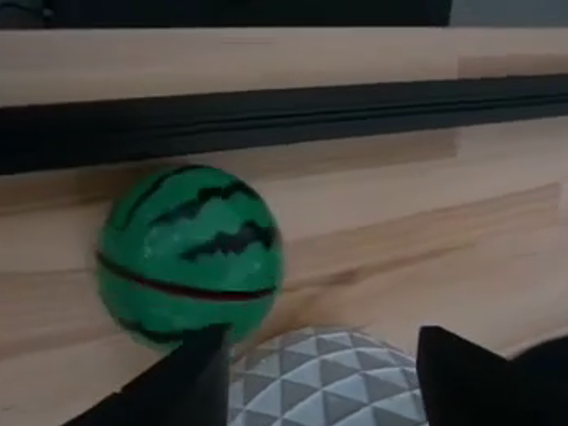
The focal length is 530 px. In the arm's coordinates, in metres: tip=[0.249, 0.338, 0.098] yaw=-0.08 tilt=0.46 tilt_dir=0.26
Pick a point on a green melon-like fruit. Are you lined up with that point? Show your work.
Green melon-like fruit: pixel (188, 251)
Where the gripper would land: (219, 284)
Gap right in the image ≈ -0.010 m
Gap up in the image ≈ 0.011 m
Image right, in the arm's axes = (cos(yaw), sin(yaw)) = (cos(-0.08), sin(-0.08)) = (0.997, -0.080)
Image up, in the arm's axes = (-sin(yaw), cos(yaw)) = (0.080, 0.997)
Move = gap right × image right + gap up × image up = -0.010 × (0.997, -0.080) + 0.011 × (0.080, 0.997) = (-0.009, 0.012) m
Goal = tip + move = (0.249, 0.338) + (-0.009, 0.012) = (0.240, 0.350) m
Length of the move = √((-0.009)² + 0.012²) = 0.015 m
Lined up (within 0.02 m)? 0.015 < 0.02, so yes
